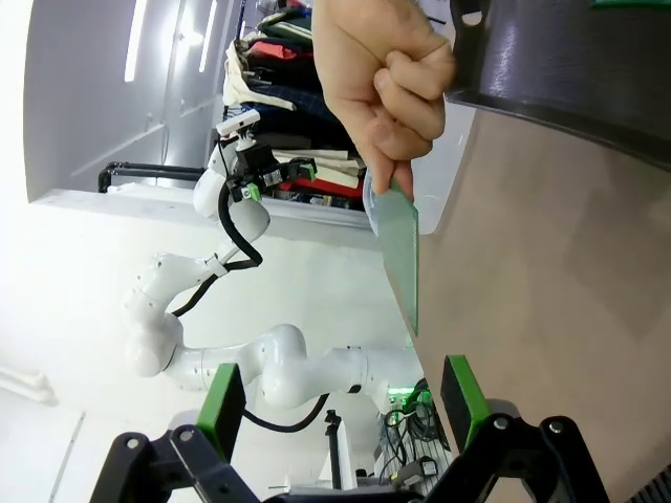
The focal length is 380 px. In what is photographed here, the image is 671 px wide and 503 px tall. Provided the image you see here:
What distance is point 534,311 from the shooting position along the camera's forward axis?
361 millimetres

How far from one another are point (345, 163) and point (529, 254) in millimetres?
1555

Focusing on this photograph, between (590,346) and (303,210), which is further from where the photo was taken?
(303,210)

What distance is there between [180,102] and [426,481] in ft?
14.767

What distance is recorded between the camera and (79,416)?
2417mm

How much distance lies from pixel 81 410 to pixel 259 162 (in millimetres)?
3053

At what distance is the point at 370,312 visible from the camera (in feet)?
6.984

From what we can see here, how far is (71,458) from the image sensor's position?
208.4 cm

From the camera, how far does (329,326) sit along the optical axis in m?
2.152

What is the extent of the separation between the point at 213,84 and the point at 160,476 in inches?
237.21

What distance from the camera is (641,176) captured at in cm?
23.2

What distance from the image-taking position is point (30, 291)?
74.50 inches

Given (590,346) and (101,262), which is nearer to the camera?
(590,346)

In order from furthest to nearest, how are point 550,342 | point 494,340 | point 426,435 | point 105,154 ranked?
point 105,154 → point 426,435 → point 494,340 → point 550,342

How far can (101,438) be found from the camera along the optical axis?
7.705 ft

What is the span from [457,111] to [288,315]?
1.729m

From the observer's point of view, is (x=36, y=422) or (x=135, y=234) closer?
(x=135, y=234)

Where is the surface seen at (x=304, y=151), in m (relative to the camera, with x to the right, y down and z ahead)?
(-0.154, -0.532, 1.785)

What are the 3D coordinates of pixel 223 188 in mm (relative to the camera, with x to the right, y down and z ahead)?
(-205, -133, 661)

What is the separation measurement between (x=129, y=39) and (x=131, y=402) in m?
2.820

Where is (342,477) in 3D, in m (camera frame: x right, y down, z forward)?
(0.020, 0.704, 1.092)

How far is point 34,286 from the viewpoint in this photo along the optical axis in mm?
1874

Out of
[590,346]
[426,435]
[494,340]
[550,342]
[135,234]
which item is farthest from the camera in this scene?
[135,234]
